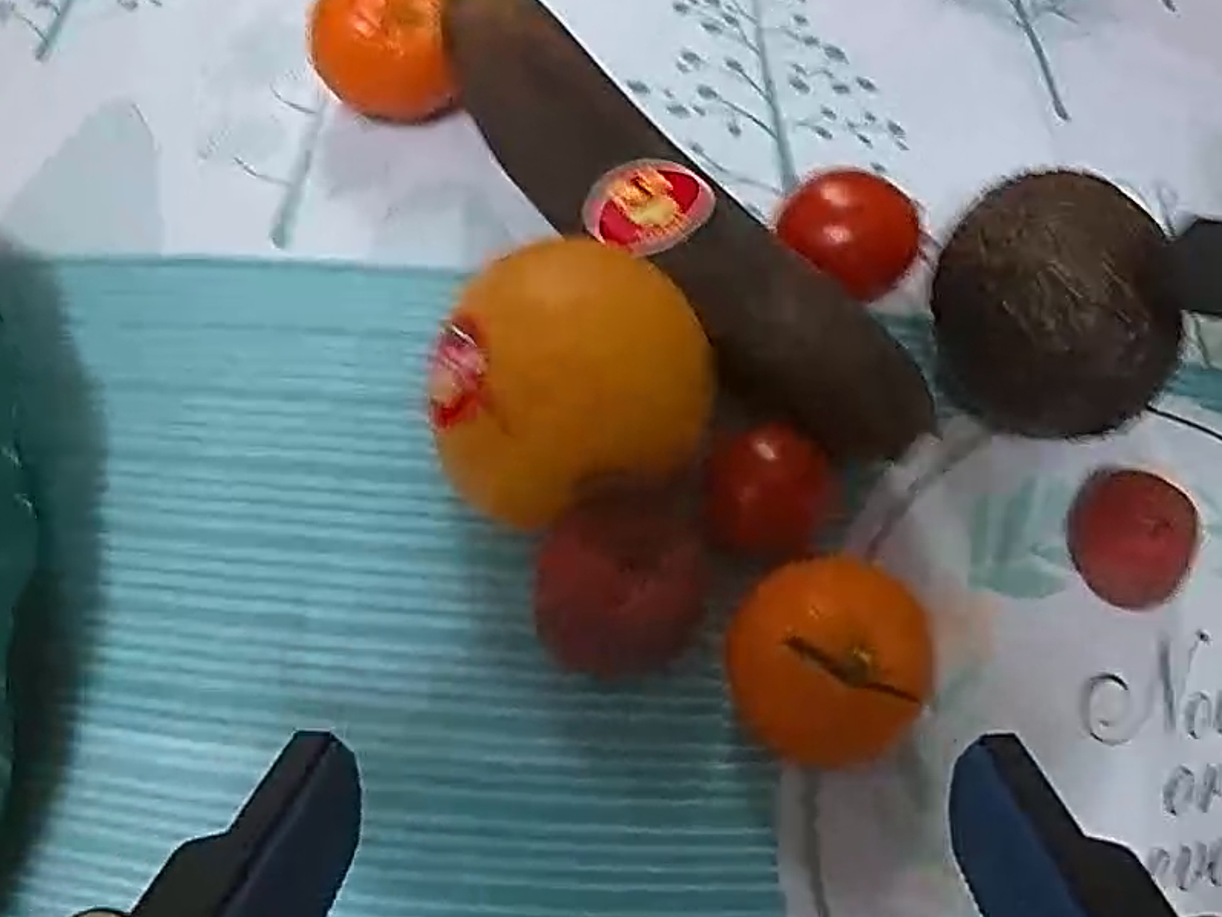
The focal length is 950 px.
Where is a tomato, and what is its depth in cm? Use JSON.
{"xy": [848, 221], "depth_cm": 20.4}
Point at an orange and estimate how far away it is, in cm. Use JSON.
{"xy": [575, 367], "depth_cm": 15.6}
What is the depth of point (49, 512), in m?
0.178
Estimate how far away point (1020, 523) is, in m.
0.210
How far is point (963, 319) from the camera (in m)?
0.190
